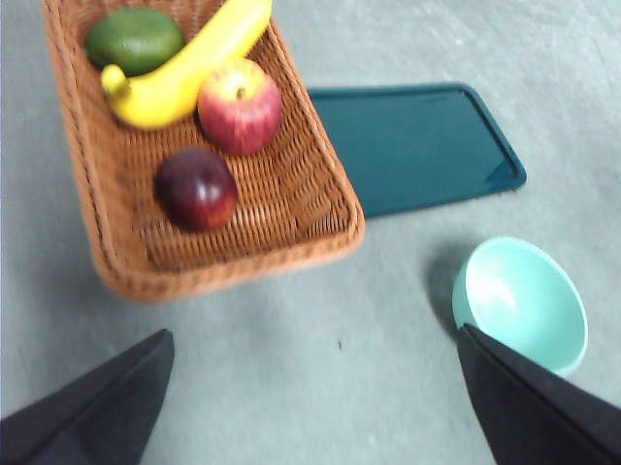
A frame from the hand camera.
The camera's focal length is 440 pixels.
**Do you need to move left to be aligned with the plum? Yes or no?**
yes

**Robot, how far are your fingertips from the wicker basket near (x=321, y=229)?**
9.7 in

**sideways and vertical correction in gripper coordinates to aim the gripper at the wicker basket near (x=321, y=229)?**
0.1 in to the right and 2.2 in down

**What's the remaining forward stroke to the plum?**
7.9 in

